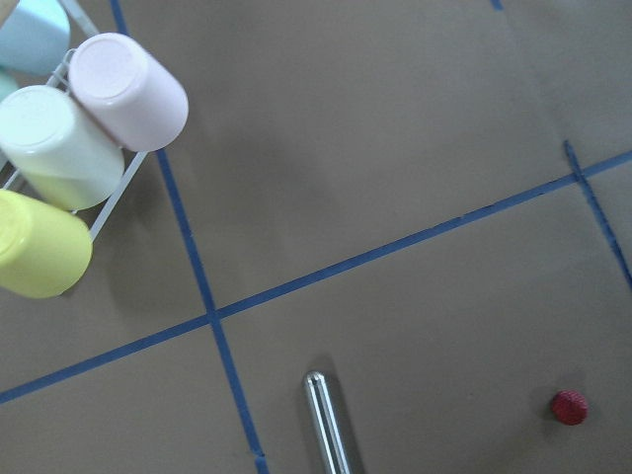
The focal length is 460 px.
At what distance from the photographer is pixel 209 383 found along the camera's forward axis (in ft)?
1.331

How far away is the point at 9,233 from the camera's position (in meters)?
0.287

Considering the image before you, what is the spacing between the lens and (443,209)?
445 mm

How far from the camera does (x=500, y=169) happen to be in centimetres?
45.5

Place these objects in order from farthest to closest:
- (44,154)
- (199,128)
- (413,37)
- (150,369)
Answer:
1. (413,37)
2. (199,128)
3. (150,369)
4. (44,154)

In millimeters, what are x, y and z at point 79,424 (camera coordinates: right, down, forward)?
(-204, 159, 395)

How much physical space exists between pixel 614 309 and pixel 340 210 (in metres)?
0.279

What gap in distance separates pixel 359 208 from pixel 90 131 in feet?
0.780

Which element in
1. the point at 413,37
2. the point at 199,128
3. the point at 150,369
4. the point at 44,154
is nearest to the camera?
the point at 44,154

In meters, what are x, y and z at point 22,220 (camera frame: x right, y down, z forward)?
(-0.187, -0.012, 0.290)

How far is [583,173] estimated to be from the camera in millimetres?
458

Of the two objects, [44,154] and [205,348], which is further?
[205,348]

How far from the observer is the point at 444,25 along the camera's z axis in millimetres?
479

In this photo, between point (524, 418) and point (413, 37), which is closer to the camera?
point (524, 418)

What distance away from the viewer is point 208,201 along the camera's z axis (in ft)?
1.423

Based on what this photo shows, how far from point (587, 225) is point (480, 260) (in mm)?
115

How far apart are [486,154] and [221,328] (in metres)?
0.306

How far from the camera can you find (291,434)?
1.320ft

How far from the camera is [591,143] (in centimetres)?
46.5

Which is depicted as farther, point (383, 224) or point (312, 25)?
point (312, 25)

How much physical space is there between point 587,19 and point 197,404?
556 millimetres

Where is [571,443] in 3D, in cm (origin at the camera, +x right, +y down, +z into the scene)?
(23.1, 18.5, 41.4)

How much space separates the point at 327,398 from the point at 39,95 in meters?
0.325
